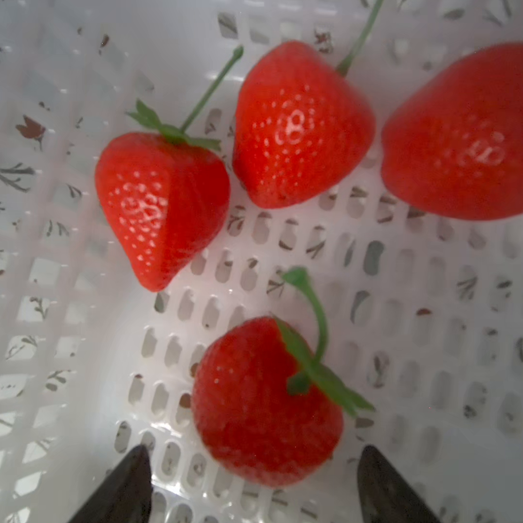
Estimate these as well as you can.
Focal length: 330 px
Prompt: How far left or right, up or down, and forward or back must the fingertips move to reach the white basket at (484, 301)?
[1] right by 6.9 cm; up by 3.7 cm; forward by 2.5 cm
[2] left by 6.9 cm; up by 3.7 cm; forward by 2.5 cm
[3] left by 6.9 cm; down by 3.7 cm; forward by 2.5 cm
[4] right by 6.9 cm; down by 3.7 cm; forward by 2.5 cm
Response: 1

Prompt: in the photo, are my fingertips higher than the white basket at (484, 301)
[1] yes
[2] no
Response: 2

